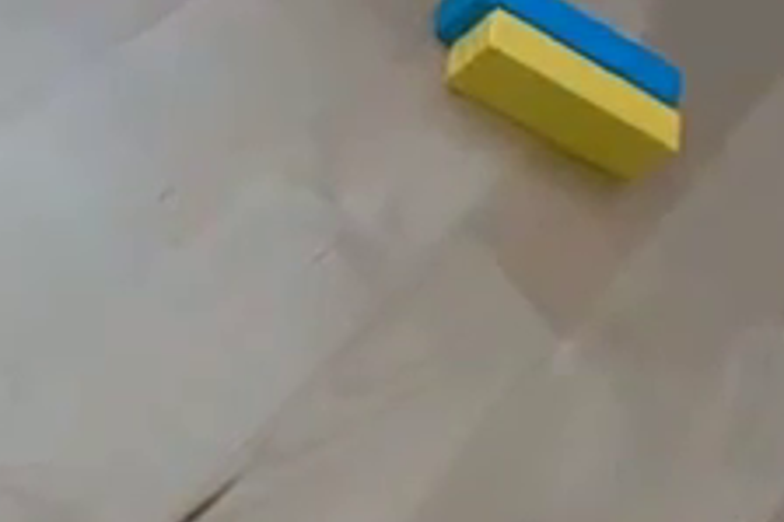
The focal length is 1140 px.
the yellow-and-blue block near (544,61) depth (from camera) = 329 millimeters
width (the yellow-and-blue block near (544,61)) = 37 millimeters
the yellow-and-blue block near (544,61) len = 83 millimeters
